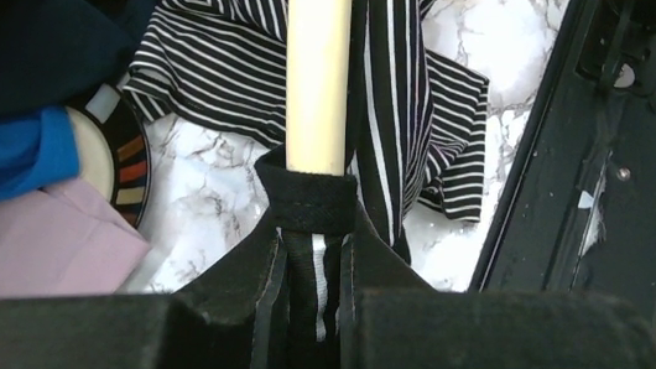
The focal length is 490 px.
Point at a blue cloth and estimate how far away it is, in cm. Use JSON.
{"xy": [3, 159], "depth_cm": 33.4}
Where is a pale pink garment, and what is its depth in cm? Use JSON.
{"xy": [52, 242], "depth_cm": 35.3}
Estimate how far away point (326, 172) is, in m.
0.096
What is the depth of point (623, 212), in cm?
39.6
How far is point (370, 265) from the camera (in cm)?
8.9
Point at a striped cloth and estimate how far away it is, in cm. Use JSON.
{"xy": [209, 62], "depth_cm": 40.1}
